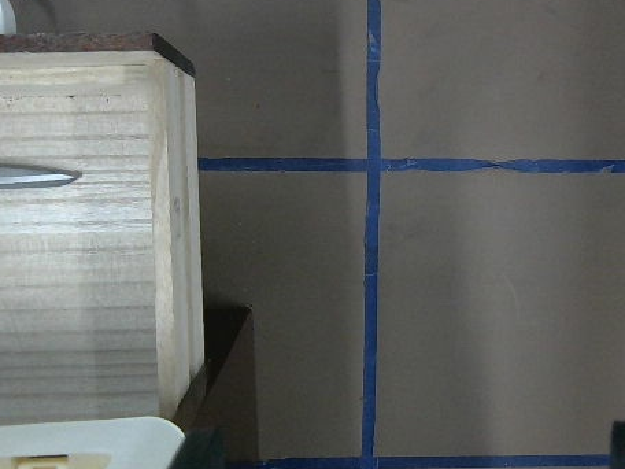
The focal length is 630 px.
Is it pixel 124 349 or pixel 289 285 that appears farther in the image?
pixel 289 285

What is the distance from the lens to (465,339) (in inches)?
19.53

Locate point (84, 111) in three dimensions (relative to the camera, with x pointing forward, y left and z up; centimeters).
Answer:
(36.4, 12.7, 6.9)

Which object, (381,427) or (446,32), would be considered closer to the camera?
(446,32)

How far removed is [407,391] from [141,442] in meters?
0.279

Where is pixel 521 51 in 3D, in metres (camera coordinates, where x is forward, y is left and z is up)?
(0.454, -0.155, 0.136)

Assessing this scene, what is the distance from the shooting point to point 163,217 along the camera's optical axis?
0.315m

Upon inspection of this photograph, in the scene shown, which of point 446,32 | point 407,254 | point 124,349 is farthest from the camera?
point 407,254

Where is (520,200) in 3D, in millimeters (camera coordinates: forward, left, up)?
(475, -159, 26)

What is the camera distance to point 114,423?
0.941 ft

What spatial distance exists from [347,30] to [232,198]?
0.151 m

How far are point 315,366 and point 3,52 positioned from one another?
314mm

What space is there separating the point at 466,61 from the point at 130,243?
0.882 feet

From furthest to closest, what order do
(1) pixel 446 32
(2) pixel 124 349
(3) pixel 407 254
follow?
(3) pixel 407 254 → (1) pixel 446 32 → (2) pixel 124 349

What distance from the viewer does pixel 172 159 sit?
0.320 meters

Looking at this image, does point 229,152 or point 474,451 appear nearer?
point 229,152

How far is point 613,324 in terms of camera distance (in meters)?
0.489

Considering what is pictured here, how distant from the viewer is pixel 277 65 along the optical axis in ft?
1.525

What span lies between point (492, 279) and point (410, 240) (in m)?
0.072

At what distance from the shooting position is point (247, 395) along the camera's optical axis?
0.469 metres

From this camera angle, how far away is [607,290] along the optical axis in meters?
0.484

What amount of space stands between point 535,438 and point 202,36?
407 mm

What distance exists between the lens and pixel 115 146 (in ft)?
1.199
